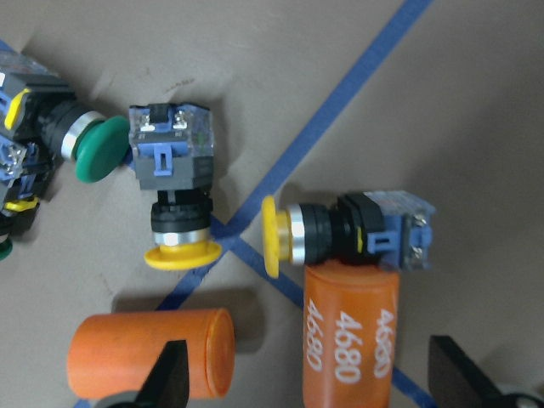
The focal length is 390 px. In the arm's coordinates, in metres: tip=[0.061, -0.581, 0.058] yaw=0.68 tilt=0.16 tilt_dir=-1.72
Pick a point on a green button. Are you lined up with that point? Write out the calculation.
Green button: pixel (103, 148)
Going straight down, the gripper lands at: (307, 313)
Gap right in the picture ≈ -0.098 m
Gap up in the picture ≈ 0.079 m
Picture right, in the arm's axes = (cos(yaw), sin(yaw)) = (cos(0.68), sin(0.68)) = (0.778, 0.629)
Picture up, in the arm's axes = (-sin(yaw), cos(yaw)) = (-0.629, 0.778)
Move = gap right · picture right + gap up · picture up = -0.098 · (0.778, 0.629) + 0.079 · (-0.629, 0.778) = (-0.126, 0.000) m
New position = tip + move = (0.061, -0.581) + (-0.126, 0.000) = (-0.065, -0.581) m
Length of the move = √((-0.126)² + 0.000²) = 0.126 m
Lined up (within 0.02 m)? 0.126 ≥ 0.02, so no
